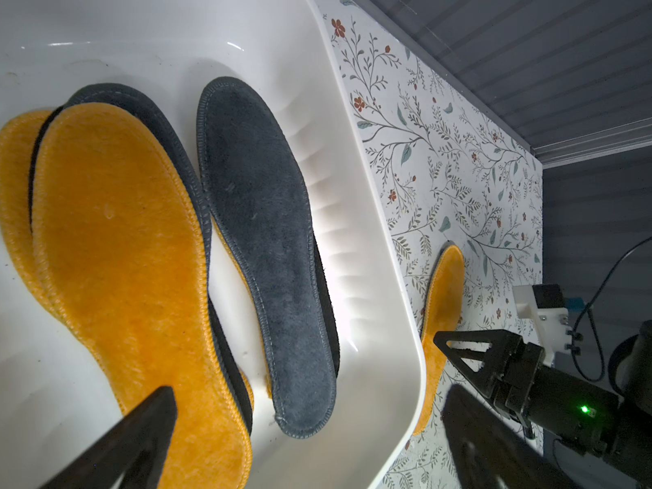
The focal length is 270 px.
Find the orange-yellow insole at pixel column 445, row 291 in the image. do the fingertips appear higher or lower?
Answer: lower
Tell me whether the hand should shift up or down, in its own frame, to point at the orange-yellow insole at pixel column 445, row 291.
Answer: down
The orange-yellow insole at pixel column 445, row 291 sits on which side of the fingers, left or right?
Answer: right
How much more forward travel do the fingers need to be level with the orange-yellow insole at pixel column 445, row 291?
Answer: ~0.24 metres
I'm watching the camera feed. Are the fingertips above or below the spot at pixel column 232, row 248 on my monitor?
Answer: below
